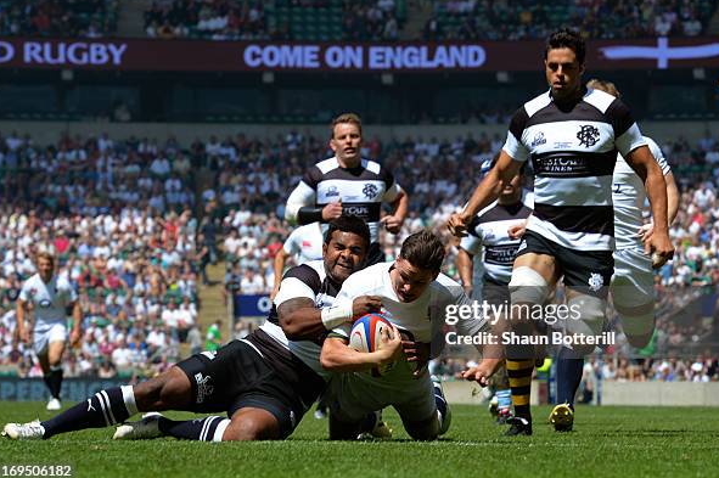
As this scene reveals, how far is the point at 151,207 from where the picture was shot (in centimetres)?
3577

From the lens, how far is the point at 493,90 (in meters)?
40.6

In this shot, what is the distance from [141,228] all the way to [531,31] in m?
12.7

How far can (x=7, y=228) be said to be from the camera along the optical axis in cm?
3371

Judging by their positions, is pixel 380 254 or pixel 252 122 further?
pixel 252 122

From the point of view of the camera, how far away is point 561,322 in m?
10.3

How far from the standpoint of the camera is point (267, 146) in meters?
39.2

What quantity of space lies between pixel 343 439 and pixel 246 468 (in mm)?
2569

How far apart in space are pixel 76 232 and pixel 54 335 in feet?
48.6

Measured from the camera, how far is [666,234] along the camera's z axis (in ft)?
29.1

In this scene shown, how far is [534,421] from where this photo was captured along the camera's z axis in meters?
13.6

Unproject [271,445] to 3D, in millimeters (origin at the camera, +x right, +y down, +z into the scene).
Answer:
(-495, 1169, 7731)

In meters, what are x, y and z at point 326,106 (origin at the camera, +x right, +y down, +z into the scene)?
(-0.98, -3.96, 40.88)

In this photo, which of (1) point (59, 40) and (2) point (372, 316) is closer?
(2) point (372, 316)

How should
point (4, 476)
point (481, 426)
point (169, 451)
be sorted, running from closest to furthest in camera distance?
point (4, 476)
point (169, 451)
point (481, 426)

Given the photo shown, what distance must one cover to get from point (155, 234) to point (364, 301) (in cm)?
2668

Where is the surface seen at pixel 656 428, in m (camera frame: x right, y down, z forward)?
(2.60, 1.66, 11.95)

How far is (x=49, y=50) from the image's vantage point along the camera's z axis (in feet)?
126

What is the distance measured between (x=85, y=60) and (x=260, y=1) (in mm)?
5744

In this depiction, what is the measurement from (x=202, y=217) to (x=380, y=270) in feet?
94.1

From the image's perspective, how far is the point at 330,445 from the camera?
26.2ft

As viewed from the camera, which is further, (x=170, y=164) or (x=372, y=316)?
(x=170, y=164)

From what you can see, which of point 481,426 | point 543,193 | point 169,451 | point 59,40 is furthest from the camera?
point 59,40
